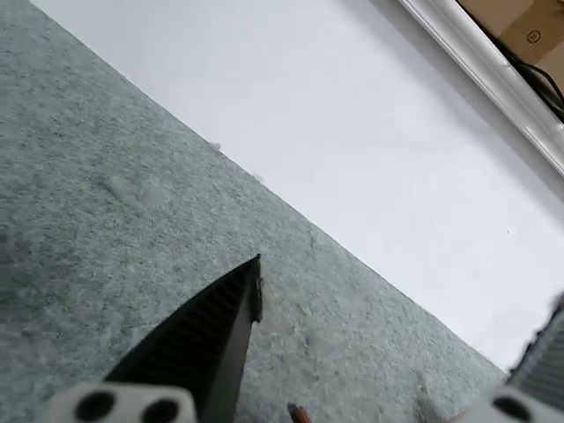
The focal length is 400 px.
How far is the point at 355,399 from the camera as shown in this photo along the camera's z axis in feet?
1.064

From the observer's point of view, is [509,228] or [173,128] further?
[509,228]

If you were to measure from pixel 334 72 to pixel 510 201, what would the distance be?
0.263 metres

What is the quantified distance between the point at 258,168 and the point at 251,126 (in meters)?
0.051

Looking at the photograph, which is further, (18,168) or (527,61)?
(527,61)

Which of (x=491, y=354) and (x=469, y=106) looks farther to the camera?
(x=491, y=354)

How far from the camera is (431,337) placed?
0.513 metres

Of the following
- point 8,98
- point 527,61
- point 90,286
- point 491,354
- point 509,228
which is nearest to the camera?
point 90,286

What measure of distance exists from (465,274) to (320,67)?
33.2 cm

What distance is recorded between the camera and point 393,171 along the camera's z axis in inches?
18.31

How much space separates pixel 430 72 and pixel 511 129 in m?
0.114

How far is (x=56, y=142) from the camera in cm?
28.9

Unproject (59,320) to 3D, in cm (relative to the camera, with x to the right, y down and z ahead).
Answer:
(-11.4, 5.6, 20.3)

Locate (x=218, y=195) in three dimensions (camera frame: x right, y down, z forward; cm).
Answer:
(-6.3, -1.5, 39.3)

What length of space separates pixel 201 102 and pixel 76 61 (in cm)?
12.4

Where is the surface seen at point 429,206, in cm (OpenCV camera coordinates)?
(17.9, -0.5, 48.5)

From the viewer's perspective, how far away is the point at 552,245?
1.650 feet

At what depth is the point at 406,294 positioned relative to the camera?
0.551m

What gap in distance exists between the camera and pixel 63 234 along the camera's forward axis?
239 millimetres

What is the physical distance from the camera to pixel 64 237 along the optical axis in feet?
0.784

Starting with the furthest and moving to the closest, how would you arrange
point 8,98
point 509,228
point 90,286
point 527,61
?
1. point 509,228
2. point 527,61
3. point 8,98
4. point 90,286

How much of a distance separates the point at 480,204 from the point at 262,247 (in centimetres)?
28.0

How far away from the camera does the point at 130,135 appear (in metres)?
0.359
